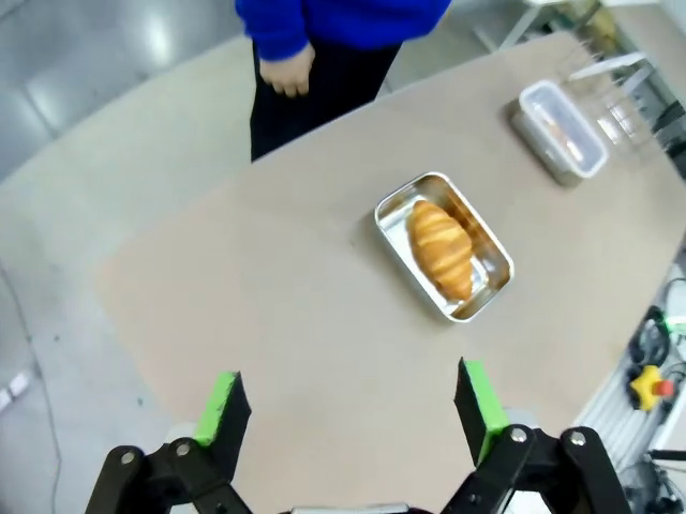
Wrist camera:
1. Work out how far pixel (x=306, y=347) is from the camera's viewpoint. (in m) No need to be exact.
It's 0.47 metres away.
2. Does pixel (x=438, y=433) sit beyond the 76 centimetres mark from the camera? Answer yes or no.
no
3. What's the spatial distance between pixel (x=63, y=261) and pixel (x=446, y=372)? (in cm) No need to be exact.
approx 148 centimetres
